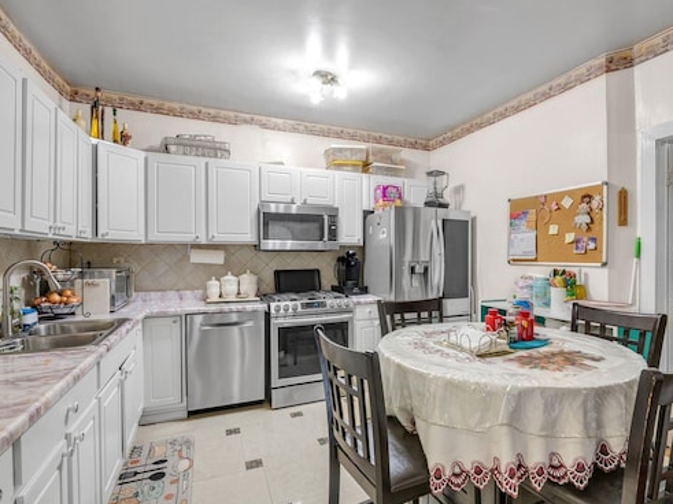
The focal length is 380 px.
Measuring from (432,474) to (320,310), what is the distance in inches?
87.2

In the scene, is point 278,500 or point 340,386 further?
point 278,500

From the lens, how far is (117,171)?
3022 millimetres

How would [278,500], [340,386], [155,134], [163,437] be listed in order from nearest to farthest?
[340,386]
[278,500]
[163,437]
[155,134]

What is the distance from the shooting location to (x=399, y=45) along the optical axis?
258cm

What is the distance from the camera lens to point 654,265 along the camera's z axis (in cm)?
242

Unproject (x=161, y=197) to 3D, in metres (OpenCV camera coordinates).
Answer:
(-1.47, -0.46, 3.35)

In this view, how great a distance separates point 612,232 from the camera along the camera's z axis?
2.60 meters

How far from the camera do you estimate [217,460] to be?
2520 millimetres

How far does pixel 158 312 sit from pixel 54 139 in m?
1.36

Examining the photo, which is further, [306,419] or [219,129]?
[219,129]

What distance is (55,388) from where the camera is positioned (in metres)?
1.32

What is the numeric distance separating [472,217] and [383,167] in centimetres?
113

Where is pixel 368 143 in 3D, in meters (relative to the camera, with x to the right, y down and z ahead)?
(0.39, -1.30, 4.46)

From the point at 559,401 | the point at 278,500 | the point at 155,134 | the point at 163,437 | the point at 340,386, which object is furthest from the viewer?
the point at 155,134

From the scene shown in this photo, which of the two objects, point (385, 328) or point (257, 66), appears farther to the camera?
point (257, 66)

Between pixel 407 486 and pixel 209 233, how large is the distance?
9.12 ft

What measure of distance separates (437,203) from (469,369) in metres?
2.89

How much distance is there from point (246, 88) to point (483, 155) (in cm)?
242

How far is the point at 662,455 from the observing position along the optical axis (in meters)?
1.01

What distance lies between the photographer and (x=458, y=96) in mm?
3368

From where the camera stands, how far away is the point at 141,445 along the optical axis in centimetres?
273

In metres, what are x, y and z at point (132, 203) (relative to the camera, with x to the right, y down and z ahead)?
(-1.61, -0.39, 3.17)
